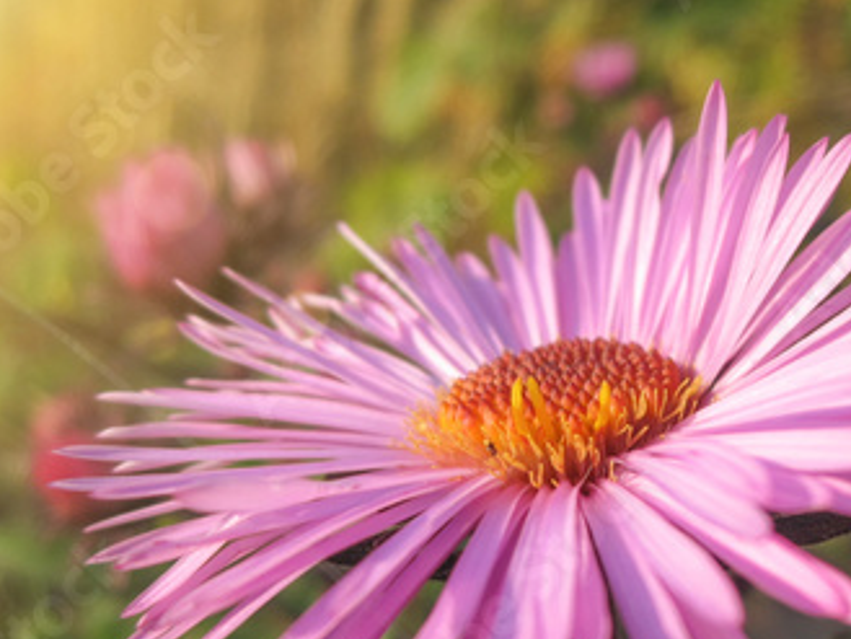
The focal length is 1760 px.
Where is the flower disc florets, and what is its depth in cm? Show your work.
Location: (557, 410)
Endpoints: (412, 438), (702, 384)
Size in the image = sqrt((702 - 412)^2 + (438 - 384)^2) = 295 px
Actual size ≈ 1.5 cm
Depth = focal length * actual size / size in the image = 1760 * 1.5 / 295 = 8.9 cm
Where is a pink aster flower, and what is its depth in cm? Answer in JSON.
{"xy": [560, 446], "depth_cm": 8.5}
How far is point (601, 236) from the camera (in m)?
0.10
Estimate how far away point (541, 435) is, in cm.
8.6
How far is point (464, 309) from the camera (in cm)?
9.9
